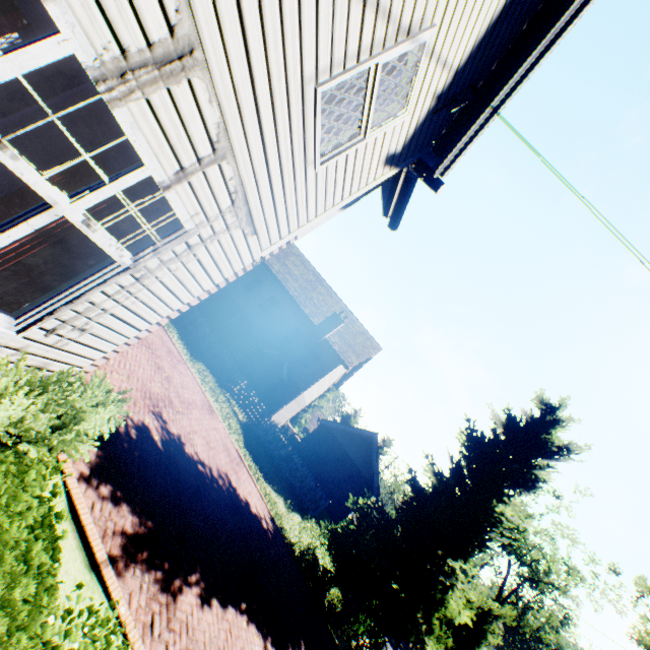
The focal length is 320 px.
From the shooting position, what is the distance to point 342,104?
3.91 m

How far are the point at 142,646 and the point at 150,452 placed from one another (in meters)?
3.50

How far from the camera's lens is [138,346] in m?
10.2

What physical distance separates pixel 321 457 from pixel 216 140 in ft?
66.6

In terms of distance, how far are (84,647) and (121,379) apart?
541 centimetres

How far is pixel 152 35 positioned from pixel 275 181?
1.84m

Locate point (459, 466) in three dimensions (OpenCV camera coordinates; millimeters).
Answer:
(6457, 6798, 15594)

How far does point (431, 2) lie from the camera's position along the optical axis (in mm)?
3186

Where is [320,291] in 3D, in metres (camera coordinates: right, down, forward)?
(-0.39, -2.80, 27.59)

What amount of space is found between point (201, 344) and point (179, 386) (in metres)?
9.23

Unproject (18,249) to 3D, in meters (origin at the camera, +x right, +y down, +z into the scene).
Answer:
(-2.70, -0.67, 2.87)

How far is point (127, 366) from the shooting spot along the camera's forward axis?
848 cm

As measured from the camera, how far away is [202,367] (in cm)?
1680

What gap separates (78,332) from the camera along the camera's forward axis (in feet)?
12.1

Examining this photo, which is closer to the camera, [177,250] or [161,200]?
[161,200]

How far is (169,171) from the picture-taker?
2830mm

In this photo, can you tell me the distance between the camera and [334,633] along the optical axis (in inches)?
505

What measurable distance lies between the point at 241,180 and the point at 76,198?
149 centimetres

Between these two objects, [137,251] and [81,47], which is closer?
[81,47]

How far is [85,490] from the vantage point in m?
4.60

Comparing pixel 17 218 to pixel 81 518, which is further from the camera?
pixel 17 218

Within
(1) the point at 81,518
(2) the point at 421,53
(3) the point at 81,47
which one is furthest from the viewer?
(1) the point at 81,518

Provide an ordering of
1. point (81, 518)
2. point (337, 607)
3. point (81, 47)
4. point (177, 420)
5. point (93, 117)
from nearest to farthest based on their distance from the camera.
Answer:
point (81, 47), point (81, 518), point (93, 117), point (177, 420), point (337, 607)
